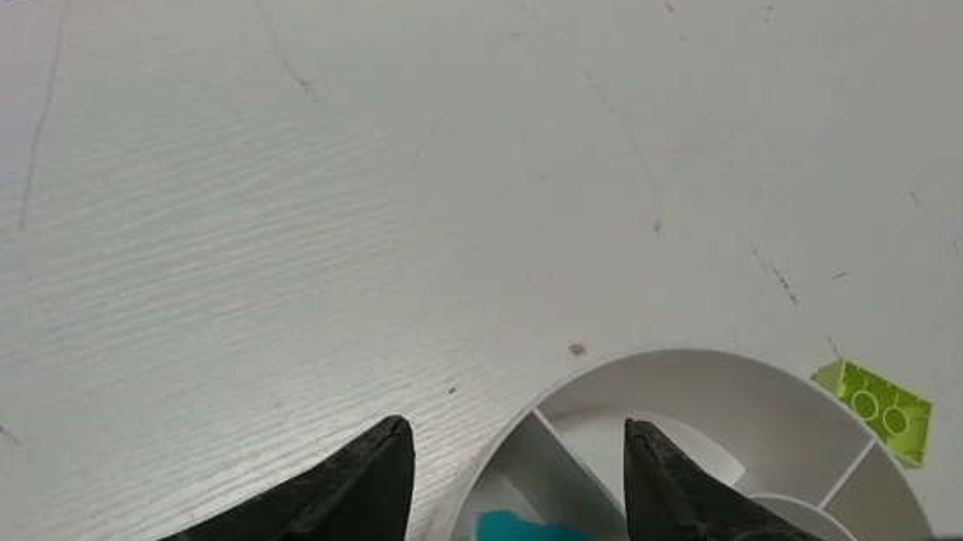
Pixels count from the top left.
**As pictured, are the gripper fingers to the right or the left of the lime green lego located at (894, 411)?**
left

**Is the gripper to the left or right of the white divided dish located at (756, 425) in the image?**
left

